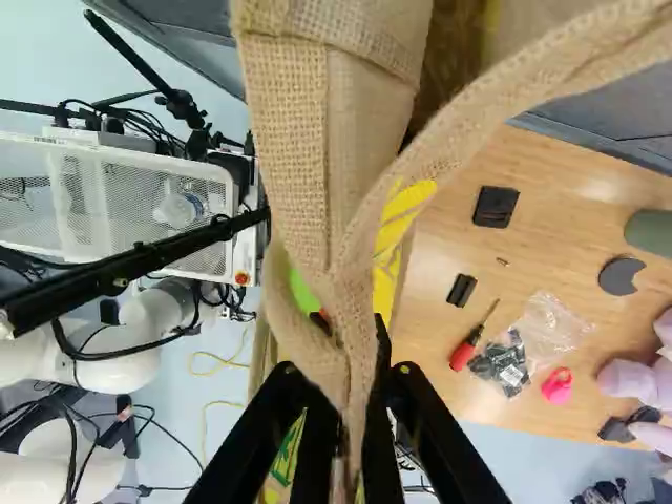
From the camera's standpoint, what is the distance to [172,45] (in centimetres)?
44.7

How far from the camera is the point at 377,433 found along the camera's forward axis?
9.6cm

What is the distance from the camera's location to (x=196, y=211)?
49.5 cm

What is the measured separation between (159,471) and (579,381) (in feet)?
8.13

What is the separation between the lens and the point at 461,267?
1.509 feet

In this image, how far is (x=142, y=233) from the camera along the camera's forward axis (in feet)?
1.83

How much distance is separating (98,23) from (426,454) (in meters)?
0.66

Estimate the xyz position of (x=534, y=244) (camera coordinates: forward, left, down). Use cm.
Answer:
(44.0, -33.2, -3.2)

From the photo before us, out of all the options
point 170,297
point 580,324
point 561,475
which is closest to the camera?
point 580,324

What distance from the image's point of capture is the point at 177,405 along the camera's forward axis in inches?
58.86

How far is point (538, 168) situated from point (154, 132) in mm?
832

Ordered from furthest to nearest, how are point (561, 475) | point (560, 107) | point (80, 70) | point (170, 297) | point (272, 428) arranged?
point (561, 475)
point (80, 70)
point (170, 297)
point (560, 107)
point (272, 428)

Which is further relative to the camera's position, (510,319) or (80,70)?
(80,70)

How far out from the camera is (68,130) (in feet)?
1.62

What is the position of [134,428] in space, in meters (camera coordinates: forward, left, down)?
(1.568, 1.352, 1.068)

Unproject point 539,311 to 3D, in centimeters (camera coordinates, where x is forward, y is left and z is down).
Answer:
(48.1, -37.1, 9.4)

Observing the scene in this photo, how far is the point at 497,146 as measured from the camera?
0.39 metres

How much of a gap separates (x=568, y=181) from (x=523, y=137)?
109mm

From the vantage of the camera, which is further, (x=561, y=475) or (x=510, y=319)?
(x=561, y=475)

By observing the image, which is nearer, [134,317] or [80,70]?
[134,317]

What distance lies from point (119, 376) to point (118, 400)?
157.5 cm

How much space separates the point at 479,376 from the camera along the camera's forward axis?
1.756 feet

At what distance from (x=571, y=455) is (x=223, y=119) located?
2.71 metres
